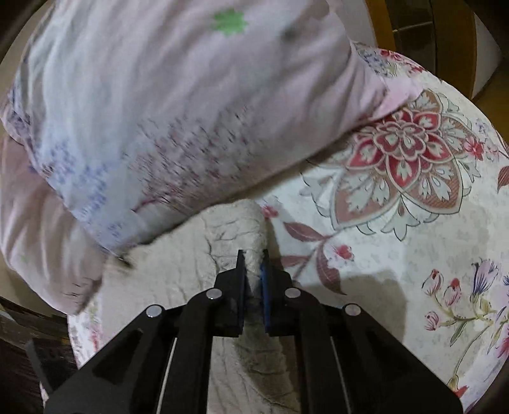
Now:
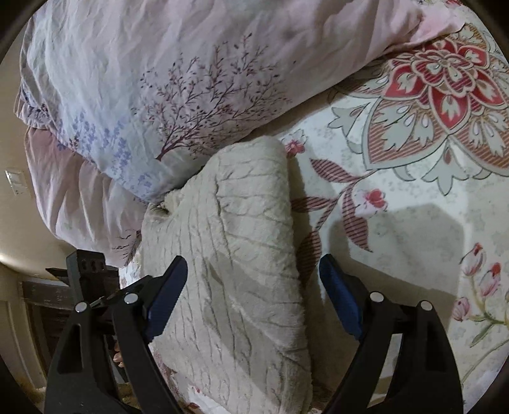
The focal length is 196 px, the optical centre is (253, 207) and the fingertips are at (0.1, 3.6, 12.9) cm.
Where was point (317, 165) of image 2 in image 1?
[291, 227]
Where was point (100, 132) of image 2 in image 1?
[79, 167]
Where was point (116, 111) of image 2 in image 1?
[104, 150]
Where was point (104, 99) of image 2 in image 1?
[95, 133]
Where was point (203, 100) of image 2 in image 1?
[195, 160]
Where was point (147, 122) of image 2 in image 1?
[133, 170]
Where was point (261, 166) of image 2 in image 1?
[245, 225]
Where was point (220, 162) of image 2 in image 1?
[206, 222]
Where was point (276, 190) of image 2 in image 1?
[257, 246]
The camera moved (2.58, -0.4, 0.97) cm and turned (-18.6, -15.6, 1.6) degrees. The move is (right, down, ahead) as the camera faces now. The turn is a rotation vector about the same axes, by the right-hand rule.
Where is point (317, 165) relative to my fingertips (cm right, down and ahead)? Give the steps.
In image 1: (291, 227)
Lens distortion: too large to triangulate
Depth by eye ≈ 12.9 cm
Right of the camera ≈ 4.5 cm
Down from the camera ≈ -2.9 cm
From the fingertips = (right, down, depth) - fingertips = (4.5, -2.9, 12.9) - (0.1, 3.6, 12.9) = (4.4, -6.5, 0.0) cm
Between the fingers? no
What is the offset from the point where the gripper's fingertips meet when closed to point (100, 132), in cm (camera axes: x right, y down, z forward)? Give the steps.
In image 1: (79, 167)
Lens distortion: noticeable, but triangulation still works here
With the camera's turn undone = (79, 167) rotated by (18.6, 15.6, -1.6) degrees = (143, 112)
Shift in x = 143 - 100 = 43 px
Pixels from centre = 143 - 253 = -110 px
Depth = (focal length × move right - pixels from centre × move ahead) / shift = (196 × 2.58 - (-110) × 0.97) / 43 = (505.68 - (-106.7)) / 43 = 612.38 / 43 = 14.2 cm
Right of the camera ≈ -15.7 cm
Down from the camera ≈ -7.7 cm
From the fingertips = (right, down, depth) - fingertips = (-15.7, -7.7, 14.2) - (0.1, 3.6, 12.9) = (-15.8, -11.3, 1.3) cm
Between the fingers? no
